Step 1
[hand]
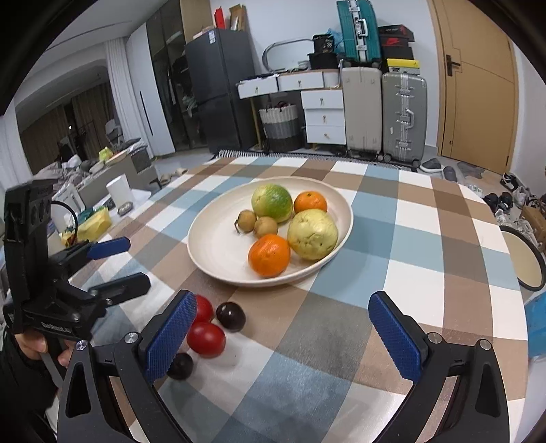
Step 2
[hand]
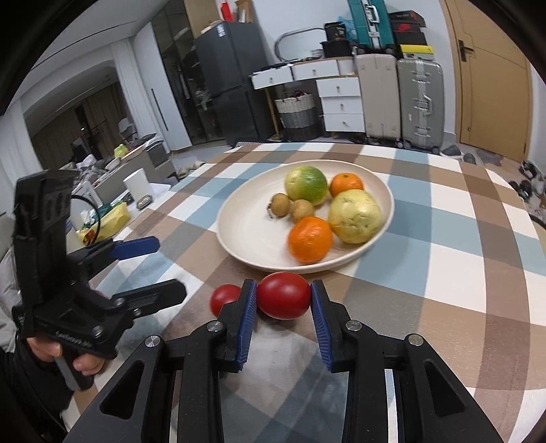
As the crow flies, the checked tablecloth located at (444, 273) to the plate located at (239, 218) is 23.6 centimeters.
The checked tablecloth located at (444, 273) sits 14.5 centimeters from the camera.
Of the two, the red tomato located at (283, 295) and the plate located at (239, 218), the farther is the plate.
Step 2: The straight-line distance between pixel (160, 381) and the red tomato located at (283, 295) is 7.6 centimeters.
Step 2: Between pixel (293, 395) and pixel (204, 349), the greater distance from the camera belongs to pixel (293, 395).
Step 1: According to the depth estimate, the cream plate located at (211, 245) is 25.1 centimeters from the camera.
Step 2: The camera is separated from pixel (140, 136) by 260.4 centimeters.
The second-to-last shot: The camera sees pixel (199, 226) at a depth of 26.0 centimeters.
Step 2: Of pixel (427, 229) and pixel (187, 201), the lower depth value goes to pixel (427, 229).
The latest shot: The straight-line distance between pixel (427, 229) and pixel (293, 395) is 20.0 centimeters.
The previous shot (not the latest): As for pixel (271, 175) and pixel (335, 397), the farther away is pixel (271, 175).
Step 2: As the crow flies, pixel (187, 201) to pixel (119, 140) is 449.6 centimeters.
